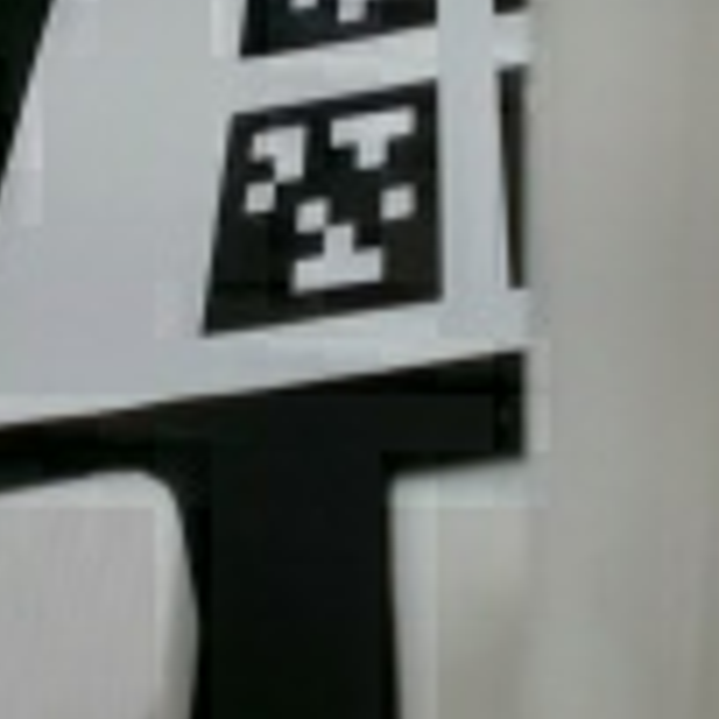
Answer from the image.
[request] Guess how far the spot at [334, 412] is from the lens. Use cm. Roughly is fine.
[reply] 21 centimetres
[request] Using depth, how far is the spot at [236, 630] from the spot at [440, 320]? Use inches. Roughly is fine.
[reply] 2 inches
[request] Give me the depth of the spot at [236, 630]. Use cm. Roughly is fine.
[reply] 18 centimetres
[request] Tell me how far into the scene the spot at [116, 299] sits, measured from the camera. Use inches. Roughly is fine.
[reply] 9 inches
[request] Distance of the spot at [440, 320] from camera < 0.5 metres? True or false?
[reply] true
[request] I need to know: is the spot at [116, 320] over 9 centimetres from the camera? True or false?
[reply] true
